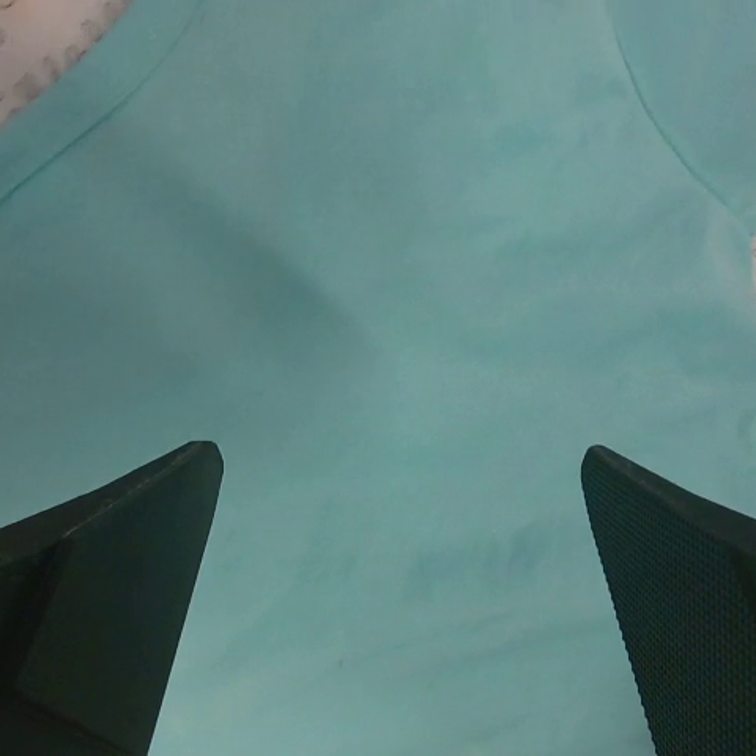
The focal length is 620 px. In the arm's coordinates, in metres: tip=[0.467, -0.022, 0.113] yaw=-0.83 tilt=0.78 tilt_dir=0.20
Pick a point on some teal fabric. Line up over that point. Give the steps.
Teal fabric: pixel (408, 252)
Where the gripper would land: (288, 382)
Gap right in the image ≈ 0.048 m
Gap up in the image ≈ 0.047 m
Image right, in the arm's axes = (cos(yaw), sin(yaw)) = (cos(-0.83), sin(-0.83)) = (0.675, -0.738)
Image up, in the arm's axes = (-sin(yaw), cos(yaw)) = (0.738, 0.675)
Move = gap right × image right + gap up × image up = 0.048 × (0.675, -0.738) + 0.047 × (0.738, 0.675) = (0.067, -0.004) m
Goal = tip + move = (0.467, -0.022) + (0.067, -0.004) = (0.534, -0.026) m
Distance to move = √(0.067² + (-0.004)²) = 0.067 m
Lined up to begin with (within 0.02 m)? 0.067 ≥ 0.02, so no
